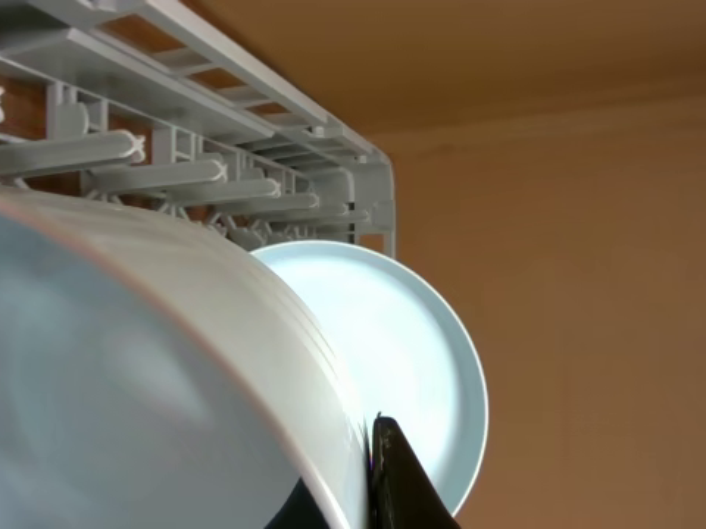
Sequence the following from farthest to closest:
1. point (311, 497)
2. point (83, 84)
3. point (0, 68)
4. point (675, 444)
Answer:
1. point (675, 444)
2. point (83, 84)
3. point (0, 68)
4. point (311, 497)

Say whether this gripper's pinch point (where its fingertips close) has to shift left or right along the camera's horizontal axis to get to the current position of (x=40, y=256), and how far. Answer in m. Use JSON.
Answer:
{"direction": "left", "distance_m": 0.072}

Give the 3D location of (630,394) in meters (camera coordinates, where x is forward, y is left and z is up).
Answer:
(0.515, -0.305, -0.143)

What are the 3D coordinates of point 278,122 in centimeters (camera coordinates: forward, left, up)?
(33.2, 5.1, 9.9)

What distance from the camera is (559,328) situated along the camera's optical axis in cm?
54.4

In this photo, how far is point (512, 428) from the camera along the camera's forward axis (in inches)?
21.76

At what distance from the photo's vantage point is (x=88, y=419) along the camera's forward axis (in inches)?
5.31

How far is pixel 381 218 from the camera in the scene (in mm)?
476

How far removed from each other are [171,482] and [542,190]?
530mm

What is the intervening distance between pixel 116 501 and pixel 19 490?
27 mm

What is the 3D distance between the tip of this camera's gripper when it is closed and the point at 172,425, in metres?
0.061

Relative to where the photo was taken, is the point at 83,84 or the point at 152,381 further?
the point at 83,84

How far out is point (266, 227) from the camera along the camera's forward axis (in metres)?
0.404

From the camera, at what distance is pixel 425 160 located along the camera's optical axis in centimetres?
61.1

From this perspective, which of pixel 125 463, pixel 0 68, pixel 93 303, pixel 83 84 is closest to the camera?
pixel 93 303

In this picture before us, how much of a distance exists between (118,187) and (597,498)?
562 millimetres

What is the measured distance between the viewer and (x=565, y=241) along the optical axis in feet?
1.799

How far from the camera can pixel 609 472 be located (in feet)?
1.691

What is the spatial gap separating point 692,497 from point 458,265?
0.347m

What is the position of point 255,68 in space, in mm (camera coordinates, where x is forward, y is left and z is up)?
(248, 51, 102)

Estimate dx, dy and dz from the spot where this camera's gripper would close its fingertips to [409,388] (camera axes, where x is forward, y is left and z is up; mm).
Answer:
(175, -31, -36)

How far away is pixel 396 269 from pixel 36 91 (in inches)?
7.87

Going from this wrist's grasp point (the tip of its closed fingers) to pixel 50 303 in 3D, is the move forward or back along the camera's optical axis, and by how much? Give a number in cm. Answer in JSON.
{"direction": "forward", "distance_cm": 2.5}

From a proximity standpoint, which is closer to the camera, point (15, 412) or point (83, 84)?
point (15, 412)

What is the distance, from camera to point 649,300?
51.5 cm

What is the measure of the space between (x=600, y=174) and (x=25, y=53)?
0.540 meters

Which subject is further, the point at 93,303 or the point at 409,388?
the point at 409,388
